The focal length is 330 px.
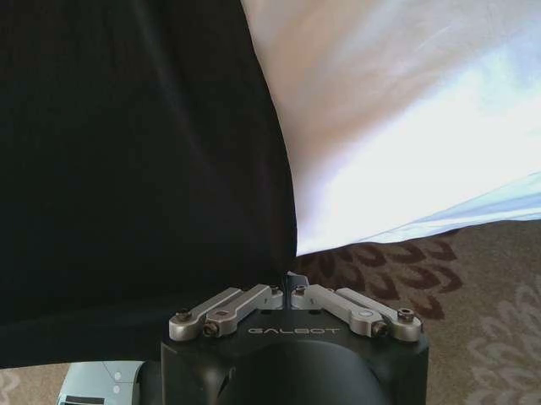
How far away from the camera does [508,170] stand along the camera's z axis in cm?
22.5

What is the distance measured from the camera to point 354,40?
0.722ft

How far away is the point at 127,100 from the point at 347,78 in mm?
161

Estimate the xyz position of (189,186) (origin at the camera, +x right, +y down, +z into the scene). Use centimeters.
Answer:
(-5.6, -1.4, 24.3)

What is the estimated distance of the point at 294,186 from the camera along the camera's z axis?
0.26m

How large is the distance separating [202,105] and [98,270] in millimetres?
151

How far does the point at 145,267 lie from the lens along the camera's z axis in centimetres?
25.2

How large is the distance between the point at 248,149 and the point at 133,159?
8.8 centimetres

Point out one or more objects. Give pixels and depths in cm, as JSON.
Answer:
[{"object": "T-shirt", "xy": [135, 152], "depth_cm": 24.6}]

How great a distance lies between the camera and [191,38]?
0.24 m

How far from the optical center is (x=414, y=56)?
0.21m

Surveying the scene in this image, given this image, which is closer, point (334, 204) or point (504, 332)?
point (334, 204)

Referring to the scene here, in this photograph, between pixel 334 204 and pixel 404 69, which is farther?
pixel 334 204

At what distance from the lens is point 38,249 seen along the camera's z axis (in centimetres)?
25.8

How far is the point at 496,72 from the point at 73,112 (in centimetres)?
29.2

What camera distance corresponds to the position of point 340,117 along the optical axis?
23.3 cm

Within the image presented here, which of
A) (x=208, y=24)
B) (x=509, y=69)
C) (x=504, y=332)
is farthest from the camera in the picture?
(x=504, y=332)

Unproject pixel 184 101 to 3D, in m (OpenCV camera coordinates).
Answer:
(-0.059, -0.076, 0.240)
